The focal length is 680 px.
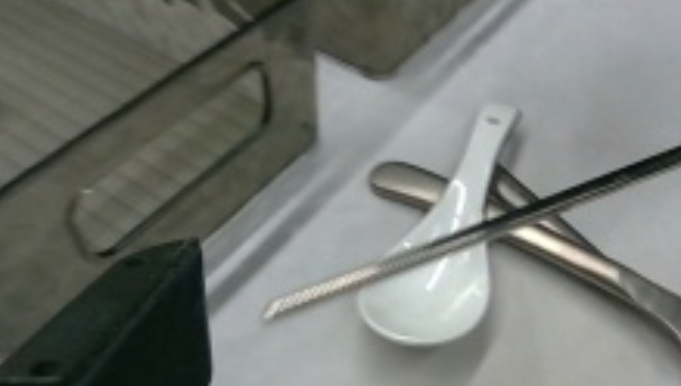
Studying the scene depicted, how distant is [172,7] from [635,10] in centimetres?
24.5

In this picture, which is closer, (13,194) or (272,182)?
(13,194)

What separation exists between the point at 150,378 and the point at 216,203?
175mm

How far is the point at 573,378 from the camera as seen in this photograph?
21.6 centimetres

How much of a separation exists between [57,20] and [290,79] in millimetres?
168

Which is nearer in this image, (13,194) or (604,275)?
(13,194)

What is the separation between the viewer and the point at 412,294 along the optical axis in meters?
0.23

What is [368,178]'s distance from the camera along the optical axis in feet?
0.91

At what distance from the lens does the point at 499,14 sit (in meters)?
0.36

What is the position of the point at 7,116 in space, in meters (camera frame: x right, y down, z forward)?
(-0.143, -0.033, 0.309)

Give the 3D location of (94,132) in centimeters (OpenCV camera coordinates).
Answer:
(-6.6, -1.6, 19.0)

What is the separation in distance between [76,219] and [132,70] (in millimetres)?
147

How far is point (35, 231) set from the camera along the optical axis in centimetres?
18.9

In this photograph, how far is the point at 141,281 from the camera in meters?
0.09

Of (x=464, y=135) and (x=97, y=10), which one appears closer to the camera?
(x=464, y=135)

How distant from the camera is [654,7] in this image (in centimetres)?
36.9

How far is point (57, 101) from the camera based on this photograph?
12.42 inches
